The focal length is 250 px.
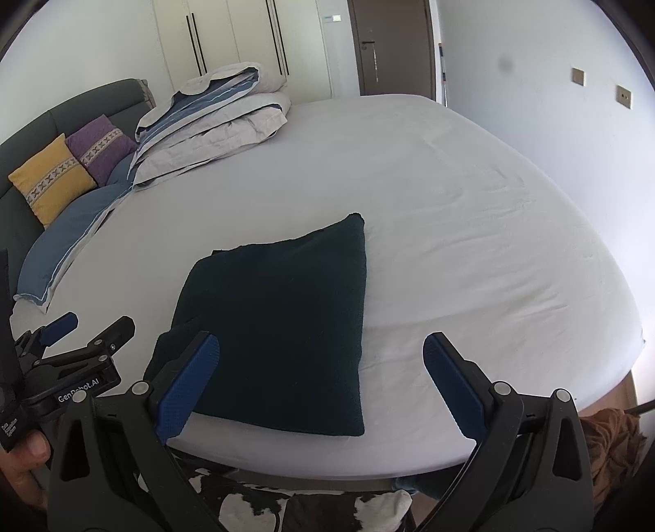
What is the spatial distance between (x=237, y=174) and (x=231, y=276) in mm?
486

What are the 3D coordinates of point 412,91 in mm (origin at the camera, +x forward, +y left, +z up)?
(2658, -1201, 2419)

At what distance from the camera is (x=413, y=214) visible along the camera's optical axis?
50.9 cm

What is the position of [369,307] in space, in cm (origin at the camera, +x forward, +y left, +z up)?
(38.1, -7.1, -5.6)

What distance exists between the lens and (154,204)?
0.766 metres

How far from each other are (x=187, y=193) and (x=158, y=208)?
122mm

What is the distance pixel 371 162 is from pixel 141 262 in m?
0.701

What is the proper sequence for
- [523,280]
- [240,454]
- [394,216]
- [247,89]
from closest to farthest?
[240,454], [523,280], [394,216], [247,89]

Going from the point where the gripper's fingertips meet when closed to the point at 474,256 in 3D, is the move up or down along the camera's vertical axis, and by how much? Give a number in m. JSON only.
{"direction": "up", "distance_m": 0.063}

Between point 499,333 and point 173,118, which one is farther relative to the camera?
point 173,118

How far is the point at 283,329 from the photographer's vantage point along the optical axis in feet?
1.162

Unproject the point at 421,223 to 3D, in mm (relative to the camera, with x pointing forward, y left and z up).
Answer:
(485, -201, 96)

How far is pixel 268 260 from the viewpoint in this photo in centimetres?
44.7

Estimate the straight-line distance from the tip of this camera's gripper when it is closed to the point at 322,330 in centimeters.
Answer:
22.1

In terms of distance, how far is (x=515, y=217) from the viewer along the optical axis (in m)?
0.460

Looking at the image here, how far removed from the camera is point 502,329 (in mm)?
310

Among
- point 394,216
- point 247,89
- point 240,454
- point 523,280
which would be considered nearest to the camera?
point 240,454

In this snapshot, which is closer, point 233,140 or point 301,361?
point 301,361

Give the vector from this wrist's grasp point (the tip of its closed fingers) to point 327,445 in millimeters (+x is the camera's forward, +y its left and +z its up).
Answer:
(125, -4, -173)

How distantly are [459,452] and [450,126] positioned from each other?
1146 mm

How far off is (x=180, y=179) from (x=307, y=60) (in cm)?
220.5

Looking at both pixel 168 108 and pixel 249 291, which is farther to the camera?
pixel 168 108

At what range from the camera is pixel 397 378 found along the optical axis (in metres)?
0.300

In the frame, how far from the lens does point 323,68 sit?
2.099m

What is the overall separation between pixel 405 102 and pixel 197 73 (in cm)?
240.2

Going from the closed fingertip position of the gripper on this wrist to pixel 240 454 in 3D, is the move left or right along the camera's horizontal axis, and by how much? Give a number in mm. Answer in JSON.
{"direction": "left", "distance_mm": 108}

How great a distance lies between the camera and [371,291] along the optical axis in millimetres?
401
